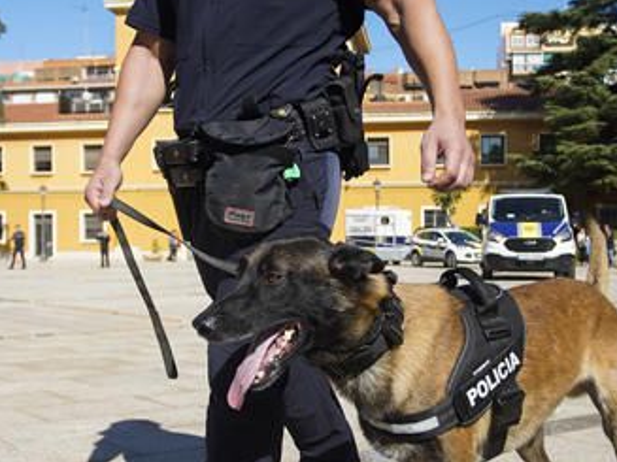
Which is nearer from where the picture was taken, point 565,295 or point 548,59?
point 565,295

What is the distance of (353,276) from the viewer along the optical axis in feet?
7.54

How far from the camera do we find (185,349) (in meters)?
8.66

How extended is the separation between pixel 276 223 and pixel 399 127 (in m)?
49.2

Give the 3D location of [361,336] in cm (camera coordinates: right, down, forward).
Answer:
(13, 26, 234)

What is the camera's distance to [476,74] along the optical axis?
6594 centimetres

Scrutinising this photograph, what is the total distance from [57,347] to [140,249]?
4251cm

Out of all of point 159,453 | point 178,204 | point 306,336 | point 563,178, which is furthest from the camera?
point 563,178

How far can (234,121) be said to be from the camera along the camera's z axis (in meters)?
2.55

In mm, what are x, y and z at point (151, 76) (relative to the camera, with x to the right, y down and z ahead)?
(-501, -495, 3023)

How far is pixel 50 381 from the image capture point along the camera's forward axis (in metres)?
6.73

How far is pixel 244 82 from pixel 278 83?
0.31 ft

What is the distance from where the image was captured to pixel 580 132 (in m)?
44.2

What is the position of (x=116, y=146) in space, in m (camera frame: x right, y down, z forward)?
(-0.59, -0.26, 2.87)

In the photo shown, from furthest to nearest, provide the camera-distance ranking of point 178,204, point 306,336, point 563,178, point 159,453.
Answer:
1. point 563,178
2. point 159,453
3. point 178,204
4. point 306,336

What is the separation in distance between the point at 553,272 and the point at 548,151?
2456 centimetres

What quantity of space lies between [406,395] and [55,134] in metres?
52.5

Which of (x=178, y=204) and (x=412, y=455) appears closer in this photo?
(x=412, y=455)

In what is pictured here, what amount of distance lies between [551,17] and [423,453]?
45505 millimetres

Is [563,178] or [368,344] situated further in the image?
[563,178]

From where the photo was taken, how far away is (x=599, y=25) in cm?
4547

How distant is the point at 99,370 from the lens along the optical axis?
727cm

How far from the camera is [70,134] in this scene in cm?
5241
